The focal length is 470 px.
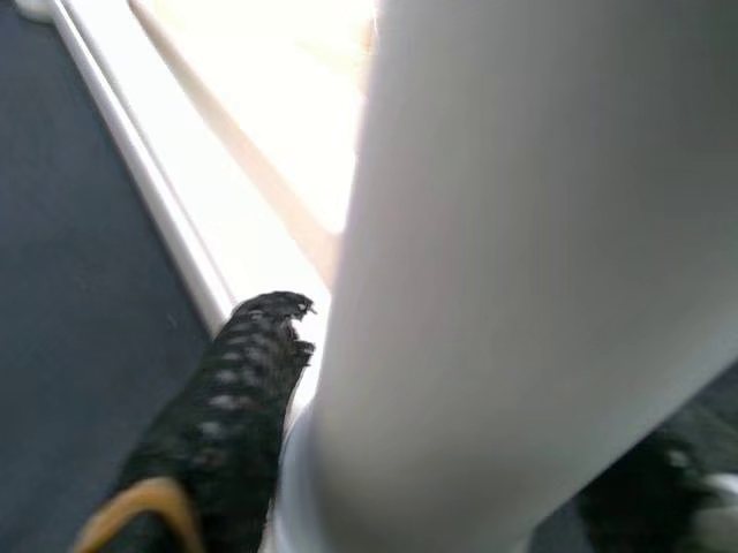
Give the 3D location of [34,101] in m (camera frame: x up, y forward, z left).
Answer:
(0.104, 0.289, 0.207)

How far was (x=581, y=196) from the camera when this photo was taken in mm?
47

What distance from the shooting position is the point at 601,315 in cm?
5.0

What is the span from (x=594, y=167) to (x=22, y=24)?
449mm

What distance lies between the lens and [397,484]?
60mm

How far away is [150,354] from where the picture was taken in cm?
18.5

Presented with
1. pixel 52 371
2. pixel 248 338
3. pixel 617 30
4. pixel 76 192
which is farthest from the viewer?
pixel 76 192

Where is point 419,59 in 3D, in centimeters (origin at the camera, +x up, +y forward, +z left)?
(2.4, 5.2, -0.5)

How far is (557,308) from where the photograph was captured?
51 millimetres

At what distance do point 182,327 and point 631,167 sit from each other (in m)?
0.18

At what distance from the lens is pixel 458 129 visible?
51 millimetres

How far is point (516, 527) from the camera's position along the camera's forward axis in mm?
63

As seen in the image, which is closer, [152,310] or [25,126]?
[152,310]

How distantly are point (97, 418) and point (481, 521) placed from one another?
0.15 metres

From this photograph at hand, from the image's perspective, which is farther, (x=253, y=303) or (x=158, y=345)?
(x=158, y=345)

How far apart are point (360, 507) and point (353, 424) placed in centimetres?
1.3

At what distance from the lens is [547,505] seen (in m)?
0.06

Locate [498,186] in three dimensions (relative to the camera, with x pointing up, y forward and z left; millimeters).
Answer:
(9, 50, -14)

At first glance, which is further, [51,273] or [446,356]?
[51,273]

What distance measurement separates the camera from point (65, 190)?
9.45 inches

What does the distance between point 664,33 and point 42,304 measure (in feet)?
0.73

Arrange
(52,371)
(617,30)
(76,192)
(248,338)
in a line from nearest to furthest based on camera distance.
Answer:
(617,30) → (248,338) → (52,371) → (76,192)
